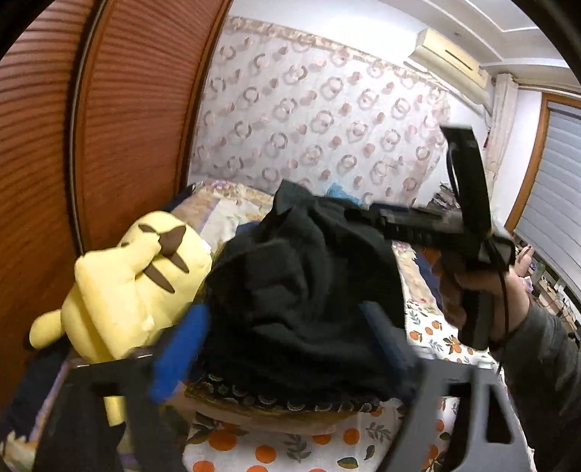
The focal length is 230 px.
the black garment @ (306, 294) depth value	0.138 m.
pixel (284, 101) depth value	1.597 m.
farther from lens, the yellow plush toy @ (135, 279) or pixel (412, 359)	The yellow plush toy @ (135, 279).
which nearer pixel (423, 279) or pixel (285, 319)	Pixel (285, 319).
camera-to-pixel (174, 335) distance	0.074 m.
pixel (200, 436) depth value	0.130 m.
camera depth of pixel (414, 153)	1.732 m.
